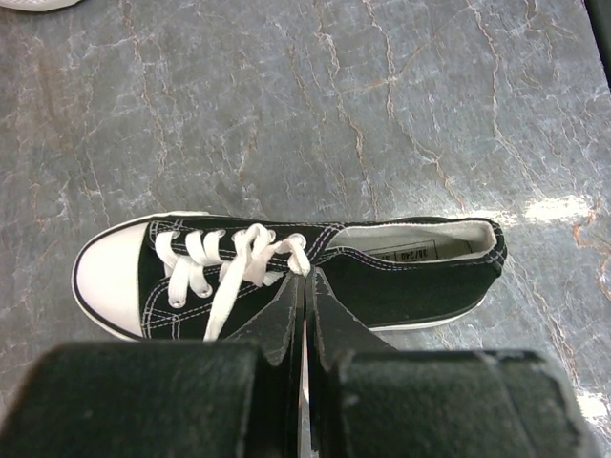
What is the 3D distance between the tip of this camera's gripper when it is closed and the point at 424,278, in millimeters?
77

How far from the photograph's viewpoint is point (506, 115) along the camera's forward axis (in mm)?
251

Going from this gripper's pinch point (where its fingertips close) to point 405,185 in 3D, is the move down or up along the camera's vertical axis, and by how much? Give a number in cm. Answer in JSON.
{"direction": "up", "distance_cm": 4.9}

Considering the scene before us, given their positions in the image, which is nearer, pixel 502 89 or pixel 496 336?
pixel 496 336

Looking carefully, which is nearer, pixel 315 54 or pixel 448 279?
pixel 448 279

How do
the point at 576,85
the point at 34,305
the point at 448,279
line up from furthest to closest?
the point at 34,305 > the point at 576,85 > the point at 448,279

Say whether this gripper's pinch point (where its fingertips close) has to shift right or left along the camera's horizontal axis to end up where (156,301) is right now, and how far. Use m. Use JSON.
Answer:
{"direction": "left", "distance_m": 0.089}

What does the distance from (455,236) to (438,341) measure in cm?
8.1

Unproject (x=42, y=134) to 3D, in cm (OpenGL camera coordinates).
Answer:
(-22.7, 8.1, -31.3)

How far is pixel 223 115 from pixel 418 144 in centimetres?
14.7

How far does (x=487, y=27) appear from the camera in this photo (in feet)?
0.88

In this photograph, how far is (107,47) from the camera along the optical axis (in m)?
0.32

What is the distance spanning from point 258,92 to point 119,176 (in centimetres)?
12.7

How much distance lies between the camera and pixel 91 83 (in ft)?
1.04

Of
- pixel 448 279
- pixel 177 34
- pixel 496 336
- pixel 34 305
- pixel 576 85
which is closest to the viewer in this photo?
pixel 448 279

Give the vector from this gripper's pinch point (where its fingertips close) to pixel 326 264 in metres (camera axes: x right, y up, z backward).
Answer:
(0.010, 0.000, -0.058)

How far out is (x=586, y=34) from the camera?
25.3cm

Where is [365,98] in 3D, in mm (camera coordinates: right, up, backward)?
(39, 95, -270)

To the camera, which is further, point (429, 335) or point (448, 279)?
point (429, 335)

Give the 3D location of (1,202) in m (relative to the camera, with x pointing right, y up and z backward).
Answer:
(-0.255, 0.023, -0.304)

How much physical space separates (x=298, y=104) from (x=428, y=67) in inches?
3.83

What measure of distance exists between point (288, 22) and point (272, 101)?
0.07 metres

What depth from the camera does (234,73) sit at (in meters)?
0.29

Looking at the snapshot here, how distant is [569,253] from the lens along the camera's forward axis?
0.742 ft

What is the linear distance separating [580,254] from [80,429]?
0.27m

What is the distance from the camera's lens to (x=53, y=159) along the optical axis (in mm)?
305

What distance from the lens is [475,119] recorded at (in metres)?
0.25
